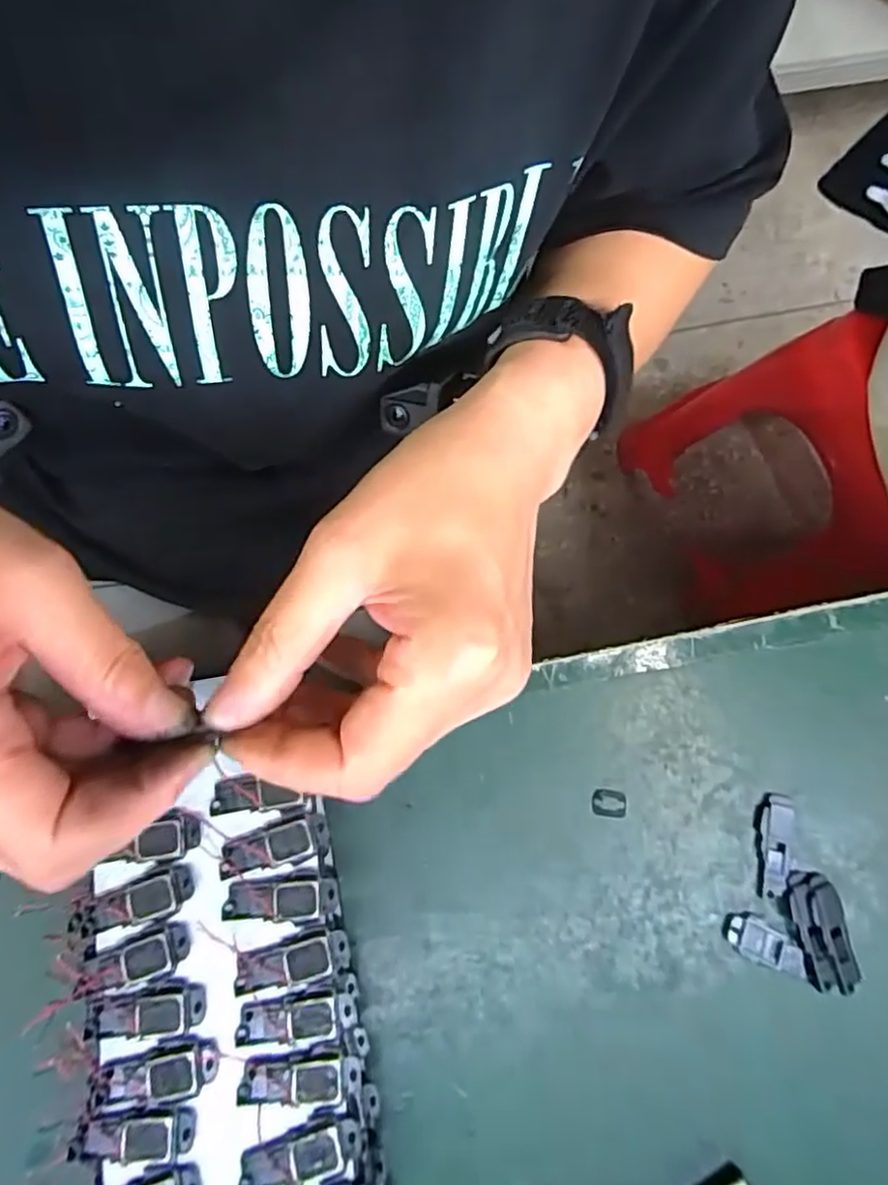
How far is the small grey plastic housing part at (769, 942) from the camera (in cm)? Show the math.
Endpoints: (723, 923), (805, 964)
True span ≈ 3.7 cm
Span in the image = √((805 − 723)² + (964 − 923)²) = 92 px
Focal length ≈ 660 px
Depth = focal length × true span ÷ span in the image = 660 × 3.7 ÷ 92 = 26.5 cm
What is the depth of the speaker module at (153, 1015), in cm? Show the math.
Endpoints: (87, 1017), (206, 1008)
True span ≈ 4.1 cm
Span in the image = √((206 − 87)² + (1017 − 1008)²) = 119 px
Depth = focal length × true span ÷ span in the image = 660 × 4.1 ÷ 119 = 22.7 cm
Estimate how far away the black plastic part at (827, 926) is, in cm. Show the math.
Endpoints: (810, 872), (842, 995)
True span ≈ 5.2 cm
Span in the image = √((842 − 810)² + (995 − 872)²) = 127 px
Depth = focal length × true span ÷ span in the image = 660 × 5.2 ÷ 127 = 27.0 cm
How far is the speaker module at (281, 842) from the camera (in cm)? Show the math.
Endpoints: (219, 862), (327, 833)
True span ≈ 4.1 cm
Span in the image = √((327 − 219)² + (862 − 833)²) = 112 px
Depth = focal length × true span ÷ span in the image = 660 × 4.1 ÷ 112 = 24.2 cm
